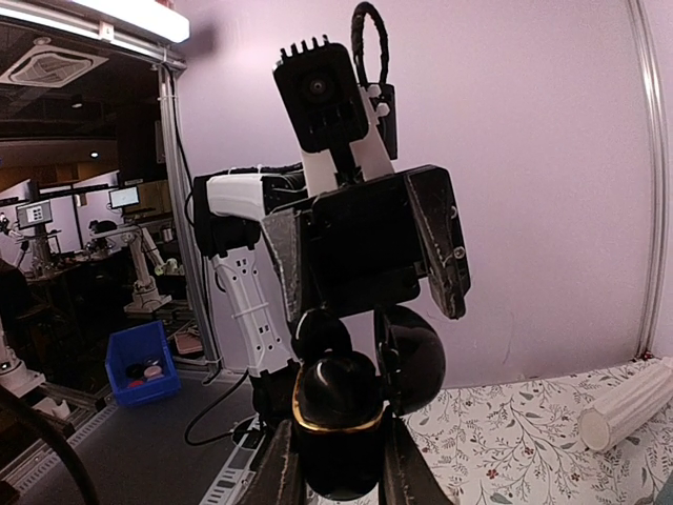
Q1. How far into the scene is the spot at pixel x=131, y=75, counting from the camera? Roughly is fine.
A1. 2.8 metres

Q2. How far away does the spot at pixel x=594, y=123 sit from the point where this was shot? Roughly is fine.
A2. 0.5 metres

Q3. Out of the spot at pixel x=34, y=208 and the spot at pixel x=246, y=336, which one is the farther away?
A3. the spot at pixel x=34, y=208

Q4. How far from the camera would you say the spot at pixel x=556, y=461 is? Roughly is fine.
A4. 0.4 metres

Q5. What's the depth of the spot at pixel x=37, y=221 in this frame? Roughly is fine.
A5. 2.6 metres

